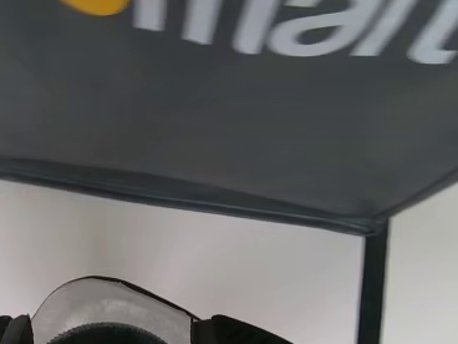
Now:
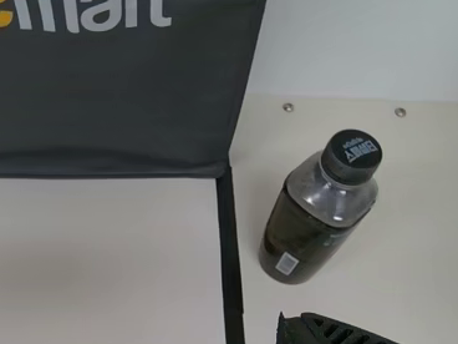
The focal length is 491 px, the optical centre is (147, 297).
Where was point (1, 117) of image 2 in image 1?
[67, 128]
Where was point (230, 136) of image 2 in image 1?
[420, 198]
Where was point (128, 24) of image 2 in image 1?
[363, 51]
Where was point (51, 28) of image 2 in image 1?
[202, 37]
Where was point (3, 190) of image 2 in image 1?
[52, 209]
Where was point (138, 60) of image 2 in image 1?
[342, 103]
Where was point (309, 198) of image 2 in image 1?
out of view
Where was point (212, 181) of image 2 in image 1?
[358, 238]
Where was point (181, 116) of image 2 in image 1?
[361, 170]
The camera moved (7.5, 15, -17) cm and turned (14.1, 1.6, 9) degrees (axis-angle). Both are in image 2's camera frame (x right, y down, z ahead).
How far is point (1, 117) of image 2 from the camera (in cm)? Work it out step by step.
In image 1: (67, 128)
Lens distortion: small
With the camera's turn undone = (67, 128) rotated by (-14.1, -1.6, -9) degrees = (42, 269)
Parallax in y = 269 - 117 = 152 px
Pixels from centre = 269 - 297 = -28 px
Depth = (focal length * move down - pixels from centre * move ahead) / parallax = (491 * 15 - (-28) * (-17)) / 152 = (7365 - 476) / 152 = 6889 / 152 = 45.3 cm
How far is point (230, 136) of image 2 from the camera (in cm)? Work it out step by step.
In image 1: (420, 198)
Lens distortion: small
With the camera's turn undone = (420, 198) rotated by (-14.1, -1.6, -9) degrees = (386, 282)
Parallax in x = 386 - 230 = 156 px
Pixels from centre = 386 - 147 = 239 px
Depth = (focal length * move right - pixels from centre * move ahead) / parallax = (491 * 7.5 - 239 * (-17)) / 156 = (3682.5 - (-4063)) / 156 = 7745.5 / 156 = 49.7 cm
